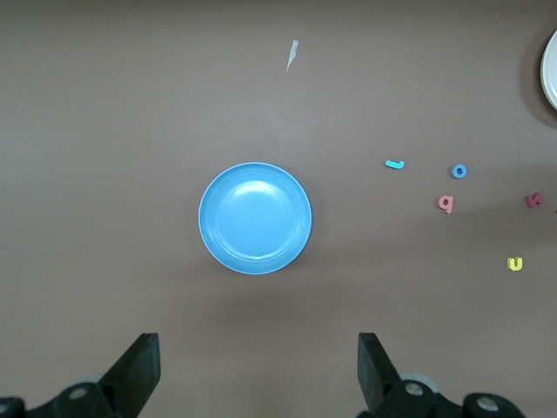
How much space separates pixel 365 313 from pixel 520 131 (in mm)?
437

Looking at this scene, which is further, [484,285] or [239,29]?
[484,285]

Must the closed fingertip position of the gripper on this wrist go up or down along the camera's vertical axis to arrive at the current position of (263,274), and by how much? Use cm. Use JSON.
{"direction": "down", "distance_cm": 5.2}

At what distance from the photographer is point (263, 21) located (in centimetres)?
57.9

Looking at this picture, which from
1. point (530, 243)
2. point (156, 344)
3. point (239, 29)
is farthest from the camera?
point (530, 243)

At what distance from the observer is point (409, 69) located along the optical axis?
59.4cm

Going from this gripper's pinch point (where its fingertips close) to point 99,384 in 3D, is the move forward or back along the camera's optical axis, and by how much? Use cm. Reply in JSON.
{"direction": "back", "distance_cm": 5.2}

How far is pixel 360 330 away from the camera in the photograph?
64.0 centimetres

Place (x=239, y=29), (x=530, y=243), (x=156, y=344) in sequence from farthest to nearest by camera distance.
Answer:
1. (x=530, y=243)
2. (x=239, y=29)
3. (x=156, y=344)

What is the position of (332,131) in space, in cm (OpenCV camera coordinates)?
(9.2, -14.4, 60.2)

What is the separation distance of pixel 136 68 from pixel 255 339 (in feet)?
1.749

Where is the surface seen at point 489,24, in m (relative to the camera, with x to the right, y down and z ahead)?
(0.368, -0.332, 0.590)

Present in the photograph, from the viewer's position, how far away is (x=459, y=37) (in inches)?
23.25

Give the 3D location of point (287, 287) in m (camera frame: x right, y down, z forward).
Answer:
(0.012, 0.139, 0.628)

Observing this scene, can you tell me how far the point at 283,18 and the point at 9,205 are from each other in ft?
1.930

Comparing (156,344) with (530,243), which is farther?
(530,243)

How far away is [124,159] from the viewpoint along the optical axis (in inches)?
23.50

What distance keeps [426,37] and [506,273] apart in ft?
1.510

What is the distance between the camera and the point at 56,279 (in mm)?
615

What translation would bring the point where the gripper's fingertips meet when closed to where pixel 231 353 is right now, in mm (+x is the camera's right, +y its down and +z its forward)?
(-85, 206, 474)

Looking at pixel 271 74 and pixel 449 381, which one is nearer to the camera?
pixel 271 74

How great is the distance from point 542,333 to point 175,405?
725 millimetres

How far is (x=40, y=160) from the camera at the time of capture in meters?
0.593

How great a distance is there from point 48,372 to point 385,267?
0.667 m

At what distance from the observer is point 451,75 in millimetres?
597

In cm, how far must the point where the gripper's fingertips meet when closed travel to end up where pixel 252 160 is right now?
46.8

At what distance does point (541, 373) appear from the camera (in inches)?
25.91
